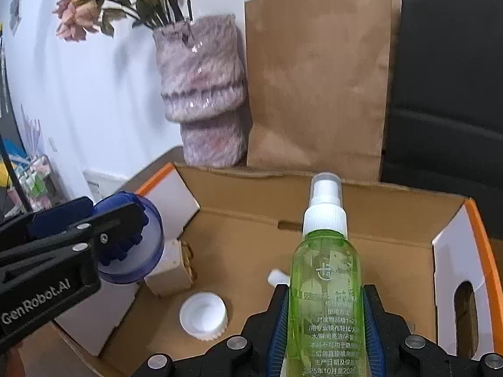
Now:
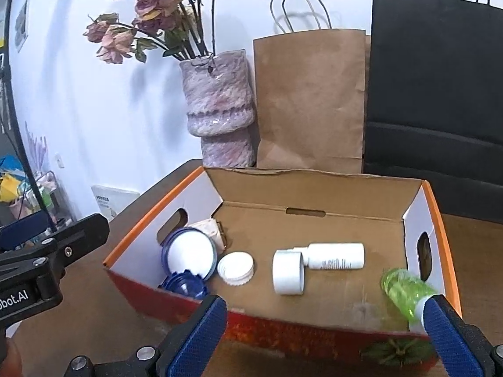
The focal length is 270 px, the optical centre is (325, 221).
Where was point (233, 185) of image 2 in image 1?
[210, 189]
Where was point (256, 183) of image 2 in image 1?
[240, 188]
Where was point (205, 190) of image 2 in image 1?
[177, 192]
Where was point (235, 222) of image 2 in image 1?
[212, 238]
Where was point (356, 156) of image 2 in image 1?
[374, 152]
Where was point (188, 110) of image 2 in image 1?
[162, 90]
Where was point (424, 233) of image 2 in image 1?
[466, 282]
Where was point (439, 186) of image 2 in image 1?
[479, 200]
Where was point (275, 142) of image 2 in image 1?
[270, 129]
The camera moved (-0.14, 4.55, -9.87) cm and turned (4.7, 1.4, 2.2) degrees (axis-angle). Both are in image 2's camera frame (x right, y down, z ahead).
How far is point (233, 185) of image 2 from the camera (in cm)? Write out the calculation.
In image 1: (210, 189)
Lens distortion: too large to triangulate
Depth by eye ≈ 39.0 cm
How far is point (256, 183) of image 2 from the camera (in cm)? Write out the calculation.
In image 1: (240, 188)
Lens distortion: small
With the camera's turn undone = (240, 188) rotated by (-4.7, -1.4, -2.2) degrees = (232, 214)
Shift in y = 214 − 183 = 31 px
Pixels from centre = 214 − 221 = -7 px
Depth = (focal length × move down − pixels from centre × move ahead) ÷ shift = (270 × 4.55 − (-7) × (-9.87)) ÷ 31 = (1228.5 − 69.09) ÷ 31 = 1159.41 ÷ 31 = 37.4 cm
